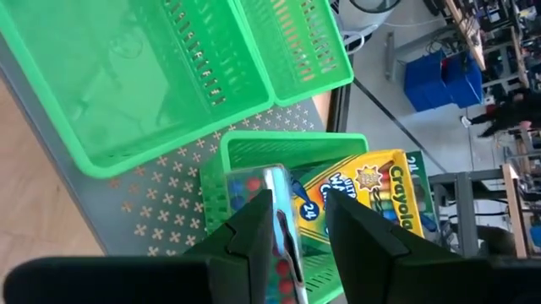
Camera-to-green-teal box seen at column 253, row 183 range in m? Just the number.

0.137

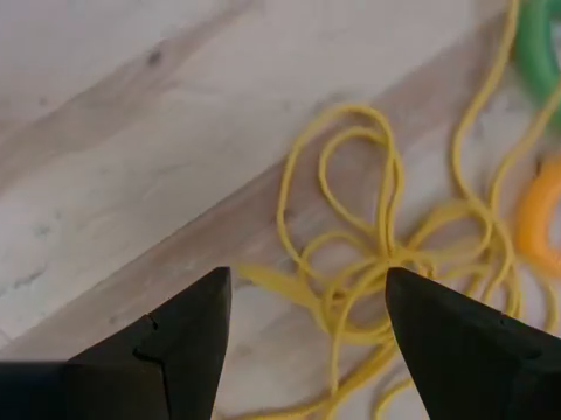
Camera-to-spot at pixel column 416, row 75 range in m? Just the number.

0.130

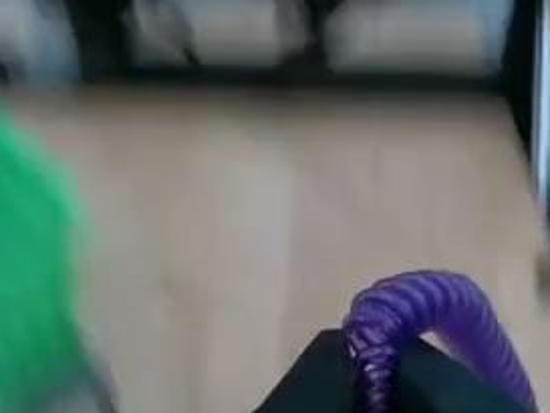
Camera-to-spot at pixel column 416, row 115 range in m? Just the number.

0.553

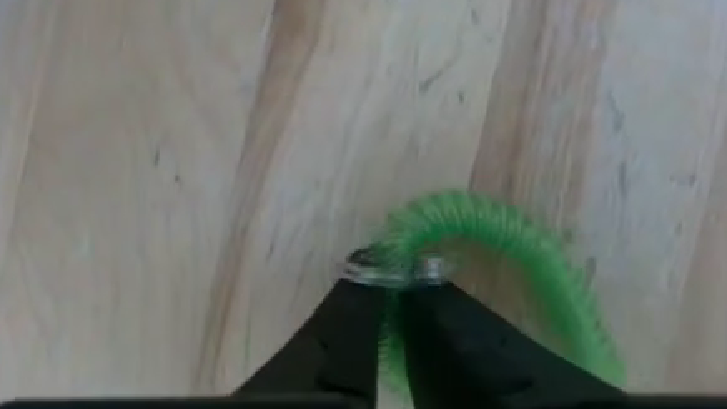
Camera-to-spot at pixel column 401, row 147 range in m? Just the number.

0.105

